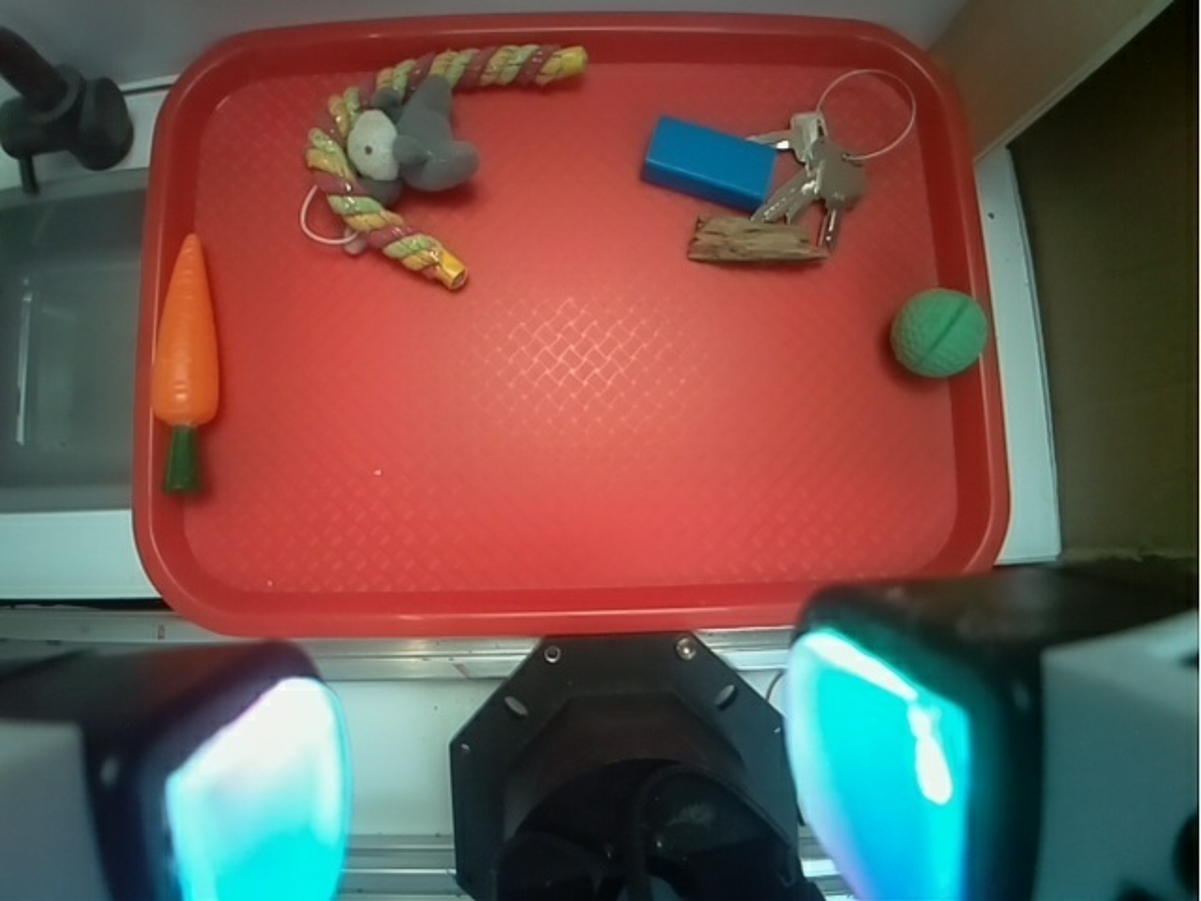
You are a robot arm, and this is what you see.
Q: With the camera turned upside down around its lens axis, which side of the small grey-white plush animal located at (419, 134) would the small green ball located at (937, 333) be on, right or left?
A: left
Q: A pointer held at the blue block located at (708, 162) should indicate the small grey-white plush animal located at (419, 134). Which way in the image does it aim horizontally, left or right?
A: left
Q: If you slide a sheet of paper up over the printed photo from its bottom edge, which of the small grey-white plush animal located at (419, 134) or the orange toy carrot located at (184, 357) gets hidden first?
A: the orange toy carrot
